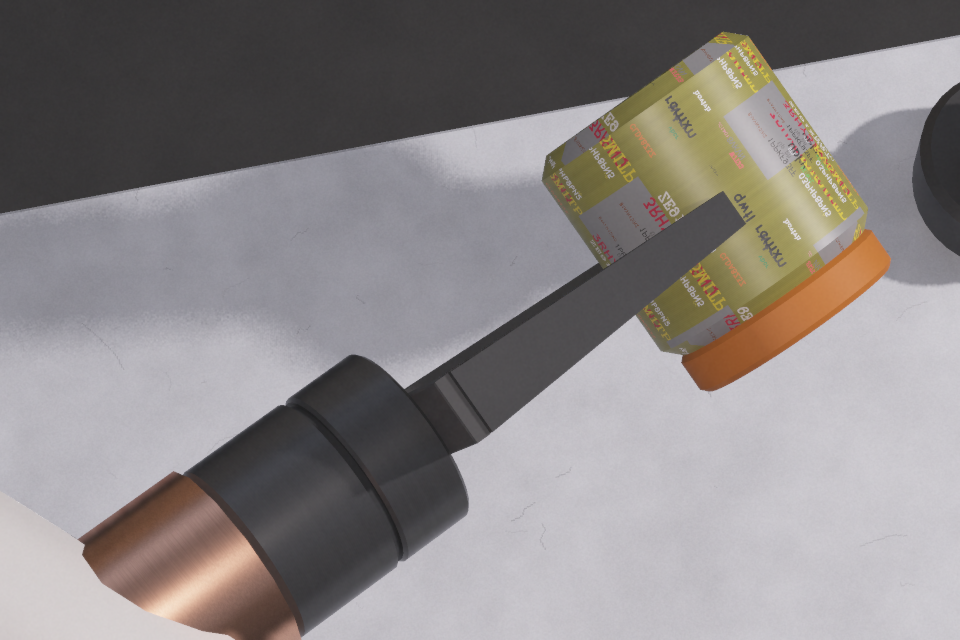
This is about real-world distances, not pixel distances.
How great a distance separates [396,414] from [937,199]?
1.213ft

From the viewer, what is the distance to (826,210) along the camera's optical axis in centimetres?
105.5

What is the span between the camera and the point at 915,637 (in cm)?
127.2

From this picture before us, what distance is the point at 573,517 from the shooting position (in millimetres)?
1292

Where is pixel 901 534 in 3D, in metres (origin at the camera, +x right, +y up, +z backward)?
(0.166, -0.084, -1.289)

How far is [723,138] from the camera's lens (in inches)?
41.16

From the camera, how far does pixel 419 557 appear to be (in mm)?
1286

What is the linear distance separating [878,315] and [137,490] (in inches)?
12.04

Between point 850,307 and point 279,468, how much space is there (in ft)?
1.268

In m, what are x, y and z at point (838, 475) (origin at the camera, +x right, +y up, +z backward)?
(0.142, -0.062, -1.299)

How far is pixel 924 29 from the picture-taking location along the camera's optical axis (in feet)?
7.406

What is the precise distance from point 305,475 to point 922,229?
1.368 feet

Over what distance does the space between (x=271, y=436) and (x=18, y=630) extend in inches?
4.03

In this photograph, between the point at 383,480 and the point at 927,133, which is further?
the point at 927,133

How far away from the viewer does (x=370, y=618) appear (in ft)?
4.188

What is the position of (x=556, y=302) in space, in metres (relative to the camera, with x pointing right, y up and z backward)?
(0.024, 0.005, -1.009)

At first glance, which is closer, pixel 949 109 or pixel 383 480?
pixel 383 480

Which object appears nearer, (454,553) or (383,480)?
(383,480)

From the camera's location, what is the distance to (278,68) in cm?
224.8

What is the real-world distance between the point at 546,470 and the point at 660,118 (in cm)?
28.7

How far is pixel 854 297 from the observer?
105.5 centimetres
